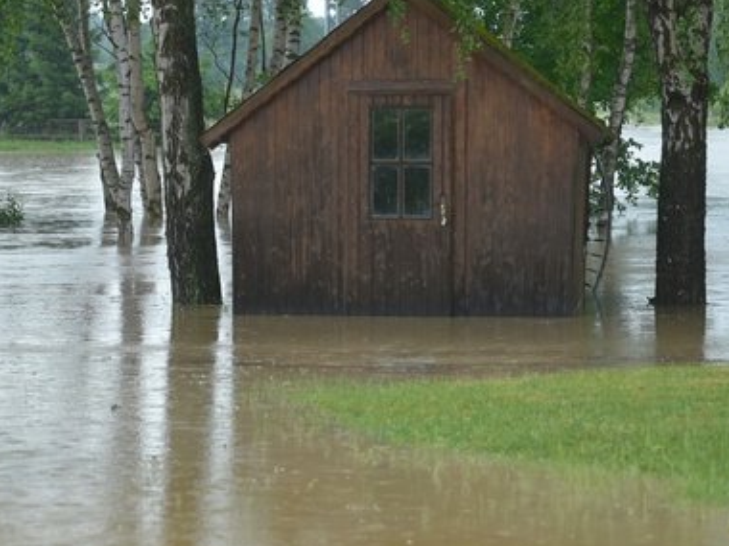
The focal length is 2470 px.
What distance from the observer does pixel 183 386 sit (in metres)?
20.4

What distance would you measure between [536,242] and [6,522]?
13.0 meters

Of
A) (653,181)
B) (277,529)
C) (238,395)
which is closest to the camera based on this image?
(277,529)

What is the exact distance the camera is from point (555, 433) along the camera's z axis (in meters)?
16.9

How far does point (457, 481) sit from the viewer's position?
15.4 meters

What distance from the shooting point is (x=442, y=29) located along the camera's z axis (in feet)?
84.9

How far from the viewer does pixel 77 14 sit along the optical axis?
49.0 m

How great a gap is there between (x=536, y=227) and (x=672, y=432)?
31.7 feet

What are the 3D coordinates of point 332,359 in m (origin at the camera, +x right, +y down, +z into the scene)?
(-0.29, 0.78, 22.43)

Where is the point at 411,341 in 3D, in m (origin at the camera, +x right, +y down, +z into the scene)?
(0.45, 0.67, 23.97)

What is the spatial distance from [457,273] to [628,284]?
5.71m

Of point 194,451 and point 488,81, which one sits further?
point 488,81

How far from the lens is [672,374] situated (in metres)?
19.9

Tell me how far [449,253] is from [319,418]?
8.43 meters

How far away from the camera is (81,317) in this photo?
26982mm

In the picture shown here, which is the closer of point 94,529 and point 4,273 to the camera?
point 94,529

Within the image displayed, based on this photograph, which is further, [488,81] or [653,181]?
[653,181]

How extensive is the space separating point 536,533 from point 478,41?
12.5 meters

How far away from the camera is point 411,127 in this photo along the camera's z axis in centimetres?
2630

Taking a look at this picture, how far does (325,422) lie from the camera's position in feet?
59.1

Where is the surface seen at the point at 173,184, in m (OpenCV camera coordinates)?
(-2.17, -1.00, 28.05)

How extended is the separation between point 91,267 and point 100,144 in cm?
939

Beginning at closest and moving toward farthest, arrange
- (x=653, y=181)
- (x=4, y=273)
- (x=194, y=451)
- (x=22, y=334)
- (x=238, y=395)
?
1. (x=194, y=451)
2. (x=238, y=395)
3. (x=22, y=334)
4. (x=4, y=273)
5. (x=653, y=181)
